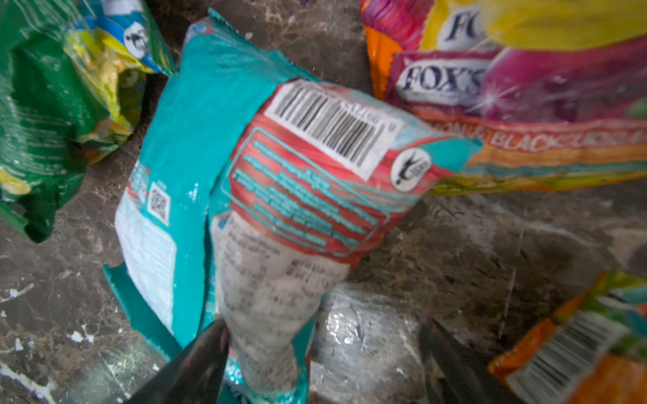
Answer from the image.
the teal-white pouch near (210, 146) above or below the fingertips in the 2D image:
above
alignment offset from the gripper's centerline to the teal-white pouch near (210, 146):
37 mm left; 70 mm up
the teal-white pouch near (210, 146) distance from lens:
72 mm
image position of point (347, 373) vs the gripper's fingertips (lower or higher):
lower
